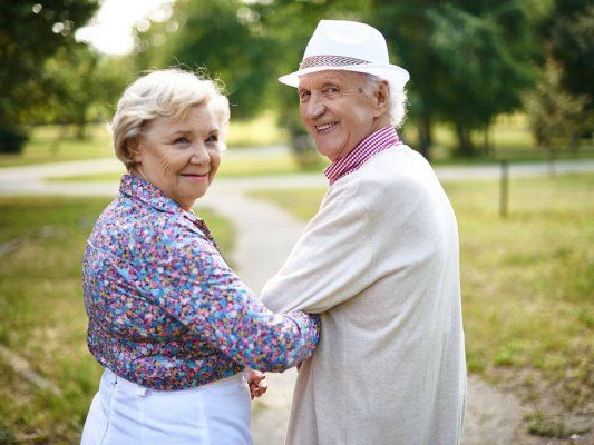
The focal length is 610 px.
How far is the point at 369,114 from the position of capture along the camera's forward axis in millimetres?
2241

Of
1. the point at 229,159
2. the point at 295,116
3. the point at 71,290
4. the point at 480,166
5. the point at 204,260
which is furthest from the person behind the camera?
the point at 229,159

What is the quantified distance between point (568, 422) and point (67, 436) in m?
3.19

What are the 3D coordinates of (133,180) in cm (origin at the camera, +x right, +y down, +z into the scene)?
(-52, -13, 196)

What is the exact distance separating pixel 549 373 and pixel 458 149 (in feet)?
77.7

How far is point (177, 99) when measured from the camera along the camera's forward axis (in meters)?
1.91

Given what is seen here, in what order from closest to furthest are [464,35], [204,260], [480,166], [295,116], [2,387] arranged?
[204,260] < [2,387] < [464,35] < [480,166] < [295,116]

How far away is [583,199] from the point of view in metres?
11.7

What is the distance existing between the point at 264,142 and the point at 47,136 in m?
22.8

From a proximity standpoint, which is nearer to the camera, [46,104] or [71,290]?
[71,290]

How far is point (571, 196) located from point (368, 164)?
12168 millimetres

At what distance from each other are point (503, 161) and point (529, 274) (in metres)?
4.65

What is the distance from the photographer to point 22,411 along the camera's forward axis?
4180mm

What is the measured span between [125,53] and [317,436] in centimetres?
5133

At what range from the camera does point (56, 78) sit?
14.8 m

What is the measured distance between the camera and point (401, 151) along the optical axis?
6.94ft

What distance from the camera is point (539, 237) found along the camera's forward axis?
30.9 ft

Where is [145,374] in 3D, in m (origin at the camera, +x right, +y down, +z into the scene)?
(-0.47, 0.47, 1.90)

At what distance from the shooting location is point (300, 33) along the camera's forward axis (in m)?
29.8

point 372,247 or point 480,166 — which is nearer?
point 372,247

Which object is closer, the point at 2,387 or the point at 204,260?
the point at 204,260

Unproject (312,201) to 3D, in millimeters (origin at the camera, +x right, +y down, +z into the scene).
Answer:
(381, -503, 14967)

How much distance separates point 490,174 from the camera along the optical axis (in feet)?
66.4
